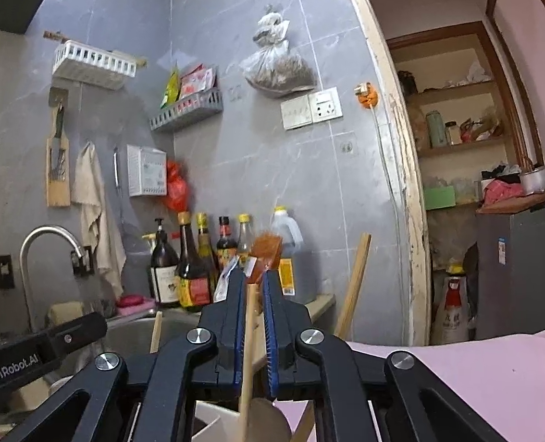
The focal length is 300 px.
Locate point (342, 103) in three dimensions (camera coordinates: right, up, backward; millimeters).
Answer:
(189, 307, -722)

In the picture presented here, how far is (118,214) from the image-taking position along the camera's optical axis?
0.802 m

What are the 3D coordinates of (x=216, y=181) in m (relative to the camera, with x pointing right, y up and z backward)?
(-0.182, 0.127, -0.941)

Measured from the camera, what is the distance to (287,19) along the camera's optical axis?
2.529 ft

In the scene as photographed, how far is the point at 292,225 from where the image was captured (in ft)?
2.428

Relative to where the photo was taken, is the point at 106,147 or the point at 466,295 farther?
the point at 466,295

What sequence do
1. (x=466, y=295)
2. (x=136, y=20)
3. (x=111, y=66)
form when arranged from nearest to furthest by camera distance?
(x=111, y=66) → (x=136, y=20) → (x=466, y=295)

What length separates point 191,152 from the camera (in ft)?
3.244

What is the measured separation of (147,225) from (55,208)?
31.8 centimetres

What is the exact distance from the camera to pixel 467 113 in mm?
1607

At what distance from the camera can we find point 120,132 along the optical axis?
32.43 inches

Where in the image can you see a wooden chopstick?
[247, 366]

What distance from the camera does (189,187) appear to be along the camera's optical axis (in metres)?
1.000

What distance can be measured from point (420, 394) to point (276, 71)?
784 mm

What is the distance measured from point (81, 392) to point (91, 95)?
0.943m

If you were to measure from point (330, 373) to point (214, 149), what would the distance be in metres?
0.936

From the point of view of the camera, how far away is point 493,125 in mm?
1488

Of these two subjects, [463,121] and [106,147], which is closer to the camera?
[106,147]
